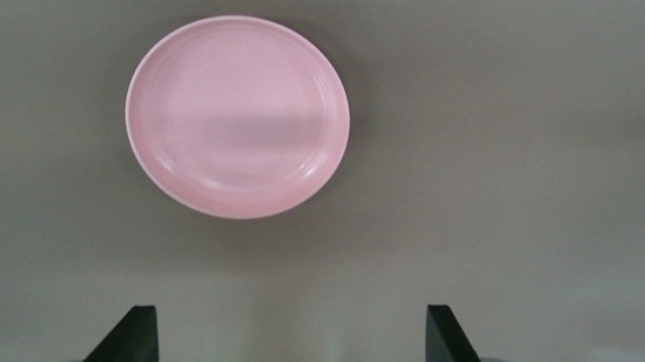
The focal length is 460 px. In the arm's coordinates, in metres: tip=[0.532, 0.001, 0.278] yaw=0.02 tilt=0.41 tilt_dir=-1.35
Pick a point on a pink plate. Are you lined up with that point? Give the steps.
Pink plate: at (239, 115)
Where the gripper would land: (281, 67)
Error right in the image ~ -0.043 m
Error up in the image ~ -0.045 m
Image right, in the arm's axes = (cos(yaw), sin(yaw)) = (cos(0.02), sin(0.02)) = (1.000, 0.020)
Image up, in the arm's axes = (-sin(yaw), cos(yaw)) = (-0.020, 1.000)
Move = error right * image right + error up * image up = -0.043 * (1.000, 0.020) + (-0.045) * (-0.020, 1.000) = (-0.042, -0.046) m
Target = tip + move = (0.532, 0.001) + (-0.042, -0.046) = (0.490, -0.045) m
Length of the move = sqrt((-0.042)**2 + (-0.046)**2) = 0.062 m
Lined up (within 0.02 m)? 0.062 >= 0.02, so no
